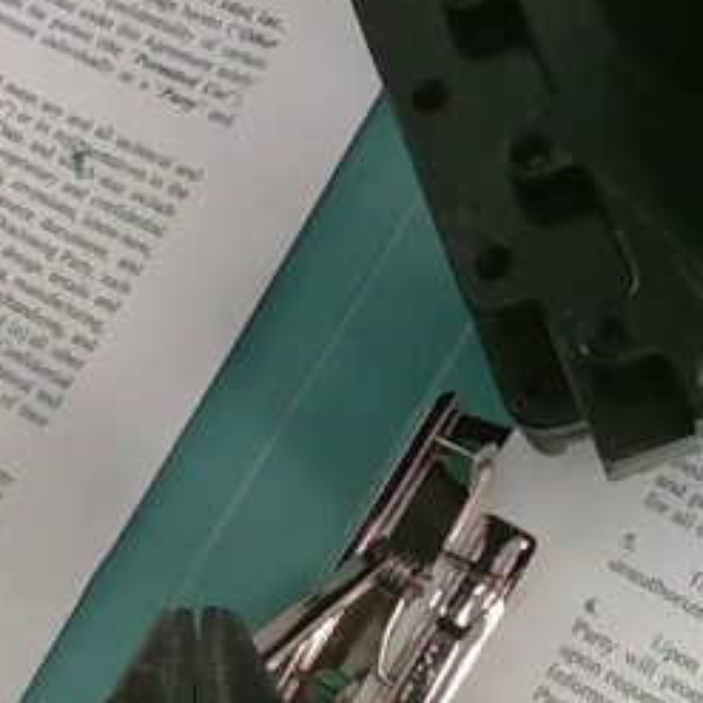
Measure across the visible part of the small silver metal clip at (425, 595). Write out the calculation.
Real size ≈ 2.8 cm
Opposite edges: (355, 541), (483, 640)
Size in pixels = √((483 − 355)² + (640 − 541)²) = 162 px
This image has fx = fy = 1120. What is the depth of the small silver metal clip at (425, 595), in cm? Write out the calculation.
Distance from the camera = focal length × real size / size in pixels = 1120 × 2.8 / 162 = 19.4 cm
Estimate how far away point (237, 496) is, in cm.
20.9
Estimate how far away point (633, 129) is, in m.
0.103
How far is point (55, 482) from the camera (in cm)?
21.5
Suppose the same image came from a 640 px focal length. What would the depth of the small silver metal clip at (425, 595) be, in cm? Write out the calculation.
Distance from the camera = focal length × real size / size in pixels = 640 × 2.8 / 162 = 11.1 cm
